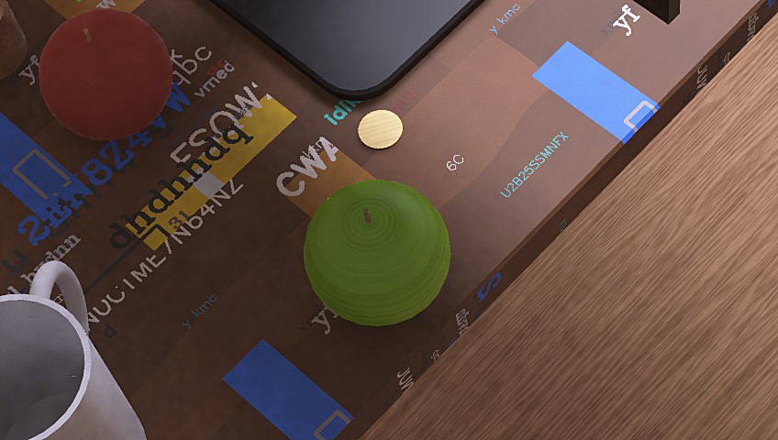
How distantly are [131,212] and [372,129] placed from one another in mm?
137

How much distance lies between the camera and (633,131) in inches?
39.17

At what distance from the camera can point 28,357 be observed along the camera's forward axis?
91.5 centimetres

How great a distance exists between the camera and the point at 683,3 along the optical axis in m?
1.03

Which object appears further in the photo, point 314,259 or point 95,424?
point 314,259

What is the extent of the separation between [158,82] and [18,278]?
0.420 ft

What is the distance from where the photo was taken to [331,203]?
925 millimetres

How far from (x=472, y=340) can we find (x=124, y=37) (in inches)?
40.77

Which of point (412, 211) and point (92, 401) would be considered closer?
point (92, 401)

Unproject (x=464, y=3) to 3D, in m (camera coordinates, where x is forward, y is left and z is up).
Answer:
(1.033, -0.042, 0.120)

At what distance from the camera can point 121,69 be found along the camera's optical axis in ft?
3.21

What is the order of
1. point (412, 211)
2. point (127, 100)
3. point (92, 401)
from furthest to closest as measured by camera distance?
point (127, 100)
point (412, 211)
point (92, 401)

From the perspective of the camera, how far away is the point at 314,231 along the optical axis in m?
0.92

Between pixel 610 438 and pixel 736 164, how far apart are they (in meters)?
0.35

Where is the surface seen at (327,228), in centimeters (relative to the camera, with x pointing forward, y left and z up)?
(91.5, 3.0, -0.4)

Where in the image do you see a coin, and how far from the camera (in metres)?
(380, 129), 1.010 metres

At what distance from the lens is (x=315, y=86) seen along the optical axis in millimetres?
1031

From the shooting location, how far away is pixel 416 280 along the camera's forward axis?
2.987ft
